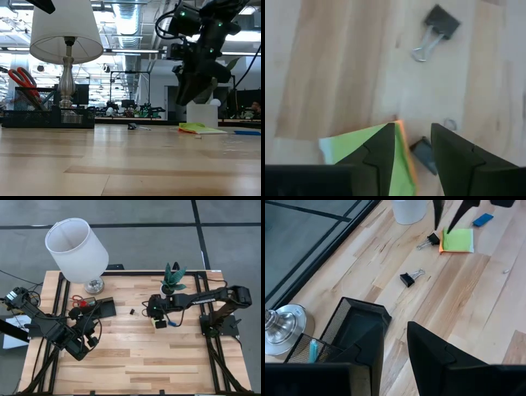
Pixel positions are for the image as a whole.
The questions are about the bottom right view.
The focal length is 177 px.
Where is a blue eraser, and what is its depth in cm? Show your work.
Location: (483, 219)
Edge pixels: (473, 226), (490, 214)
Size in pixels = sqrt((490 - 473)**2 + (226 - 214)**2) = 21 px
True size ~ 5.4 cm
Distance from the camera = focal length * true size / size in pixels = 177 * 5.4 / 21 = 45.5 cm
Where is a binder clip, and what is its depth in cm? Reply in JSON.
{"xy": [411, 277], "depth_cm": 40.8}
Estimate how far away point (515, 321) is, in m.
0.31
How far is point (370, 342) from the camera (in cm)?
7.5
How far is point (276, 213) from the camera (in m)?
2.98
